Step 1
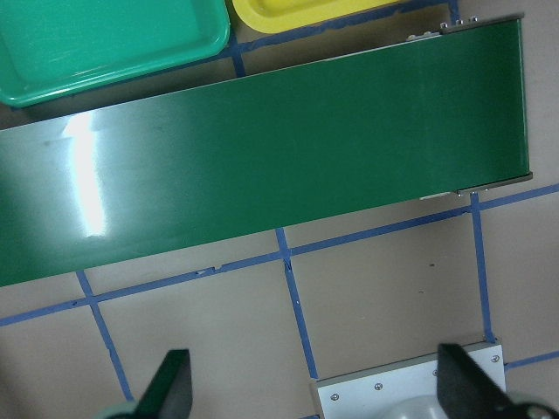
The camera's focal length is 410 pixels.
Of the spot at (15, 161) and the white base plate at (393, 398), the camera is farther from the white base plate at (393, 398).
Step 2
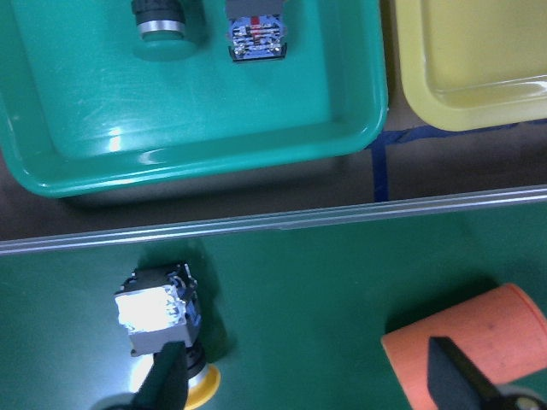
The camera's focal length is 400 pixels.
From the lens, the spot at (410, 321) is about 23.6 cm away.
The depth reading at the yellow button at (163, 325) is 22.1 cm.
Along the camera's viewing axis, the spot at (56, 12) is 25.5 cm out.
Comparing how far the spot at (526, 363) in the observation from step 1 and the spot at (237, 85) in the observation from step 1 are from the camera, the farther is the spot at (526, 363) in the observation from step 1.
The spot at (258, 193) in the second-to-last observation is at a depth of 39.6 cm.
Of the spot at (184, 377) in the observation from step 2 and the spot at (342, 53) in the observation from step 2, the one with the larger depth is the spot at (342, 53) in the observation from step 2.
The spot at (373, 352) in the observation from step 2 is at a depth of 24.1 cm.
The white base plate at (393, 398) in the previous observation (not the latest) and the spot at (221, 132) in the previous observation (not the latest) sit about 42.2 cm from each other.
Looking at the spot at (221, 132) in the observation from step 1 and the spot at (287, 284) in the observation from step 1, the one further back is the spot at (287, 284) in the observation from step 1.
